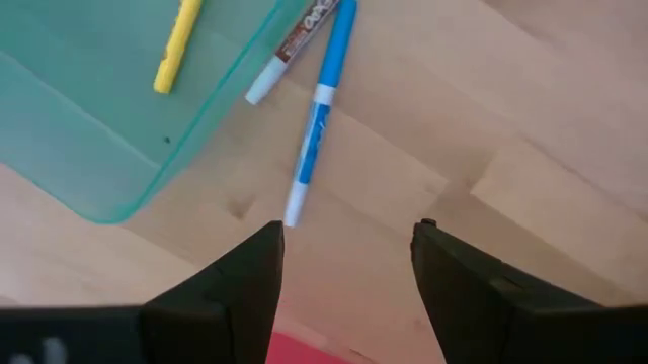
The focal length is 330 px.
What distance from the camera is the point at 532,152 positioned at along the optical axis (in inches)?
7.67

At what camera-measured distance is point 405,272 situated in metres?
0.218

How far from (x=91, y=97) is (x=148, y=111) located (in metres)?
0.036

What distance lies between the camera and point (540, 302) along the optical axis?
0.057 meters

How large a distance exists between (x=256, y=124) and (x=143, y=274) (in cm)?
13.6

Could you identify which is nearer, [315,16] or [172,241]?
[315,16]

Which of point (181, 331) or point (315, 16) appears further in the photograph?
point (315, 16)

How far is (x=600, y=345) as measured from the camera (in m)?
0.044

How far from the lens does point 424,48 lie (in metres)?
0.186

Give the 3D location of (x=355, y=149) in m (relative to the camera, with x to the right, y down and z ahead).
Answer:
(0.020, -0.019, 0.202)

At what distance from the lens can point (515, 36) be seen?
18.0cm

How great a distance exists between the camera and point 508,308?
61 mm

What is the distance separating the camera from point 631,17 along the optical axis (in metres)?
0.174

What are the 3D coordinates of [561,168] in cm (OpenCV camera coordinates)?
(14.3, -0.7, 19.5)

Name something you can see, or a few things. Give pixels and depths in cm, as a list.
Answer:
- white-barrelled marker [295, 46]: 18.6 cm
- blue marker [319, 114]: 19.2 cm

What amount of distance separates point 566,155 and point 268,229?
0.627 feet

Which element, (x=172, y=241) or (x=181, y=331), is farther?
(x=172, y=241)

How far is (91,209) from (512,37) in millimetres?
282
